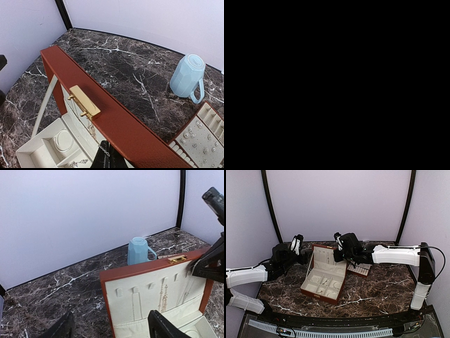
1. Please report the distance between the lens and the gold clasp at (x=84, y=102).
~0.09 m
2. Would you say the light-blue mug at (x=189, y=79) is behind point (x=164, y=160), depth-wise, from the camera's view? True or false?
true
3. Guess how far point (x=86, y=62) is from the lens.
~0.43 m
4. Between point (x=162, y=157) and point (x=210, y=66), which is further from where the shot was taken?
point (x=210, y=66)
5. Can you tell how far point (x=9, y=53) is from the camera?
~0.41 m
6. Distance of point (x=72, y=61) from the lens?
~0.13 m
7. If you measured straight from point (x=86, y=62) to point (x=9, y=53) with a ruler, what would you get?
~0.39 m
